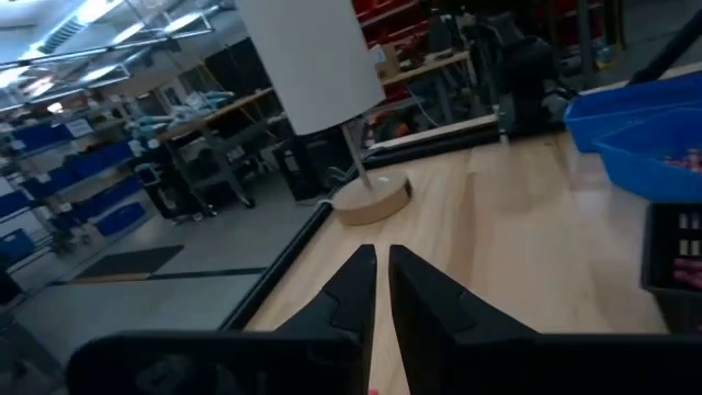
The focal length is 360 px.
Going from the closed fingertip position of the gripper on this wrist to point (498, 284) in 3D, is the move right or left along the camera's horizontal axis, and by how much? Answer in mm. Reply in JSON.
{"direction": "right", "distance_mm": 136}

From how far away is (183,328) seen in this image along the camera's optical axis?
6.928 feet

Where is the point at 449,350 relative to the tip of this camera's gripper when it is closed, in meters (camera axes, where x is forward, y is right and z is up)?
(-0.048, 0.007, -0.007)

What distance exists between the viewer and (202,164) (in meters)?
3.901

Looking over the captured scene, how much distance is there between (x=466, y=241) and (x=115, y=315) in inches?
121.20

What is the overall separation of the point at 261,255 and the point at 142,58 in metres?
3.567

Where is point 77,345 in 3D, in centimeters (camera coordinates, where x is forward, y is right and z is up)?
(248.8, -195.4, -102.4)

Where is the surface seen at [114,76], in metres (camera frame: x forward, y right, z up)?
(4.612, -3.130, 1.630)

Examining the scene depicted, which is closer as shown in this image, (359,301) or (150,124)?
(359,301)

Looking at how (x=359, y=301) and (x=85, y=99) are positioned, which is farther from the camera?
(x=85, y=99)

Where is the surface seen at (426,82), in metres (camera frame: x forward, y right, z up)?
(3.235, 0.665, 1.073)

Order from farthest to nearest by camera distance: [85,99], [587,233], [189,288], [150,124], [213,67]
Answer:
[85,99]
[213,67]
[150,124]
[189,288]
[587,233]

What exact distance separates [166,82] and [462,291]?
5.327 m

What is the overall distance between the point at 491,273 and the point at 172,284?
2.939m

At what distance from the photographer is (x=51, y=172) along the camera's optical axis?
4.730 metres

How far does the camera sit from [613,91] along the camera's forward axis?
54.1 cm

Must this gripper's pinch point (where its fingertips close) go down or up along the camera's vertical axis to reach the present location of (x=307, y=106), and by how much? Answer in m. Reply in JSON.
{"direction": "up", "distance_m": 0.154}

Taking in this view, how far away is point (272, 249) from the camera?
267.0 centimetres

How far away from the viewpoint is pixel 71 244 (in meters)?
4.738

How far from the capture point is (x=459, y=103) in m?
3.431

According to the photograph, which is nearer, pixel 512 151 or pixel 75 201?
pixel 512 151

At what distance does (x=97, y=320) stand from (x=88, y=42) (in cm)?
363.1

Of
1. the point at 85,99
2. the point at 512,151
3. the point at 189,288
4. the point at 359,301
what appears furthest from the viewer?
the point at 85,99

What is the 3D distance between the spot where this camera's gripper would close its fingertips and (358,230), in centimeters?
46.4

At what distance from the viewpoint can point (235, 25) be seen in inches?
174.00

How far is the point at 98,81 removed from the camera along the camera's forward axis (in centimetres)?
463.4

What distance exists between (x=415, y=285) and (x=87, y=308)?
3854mm
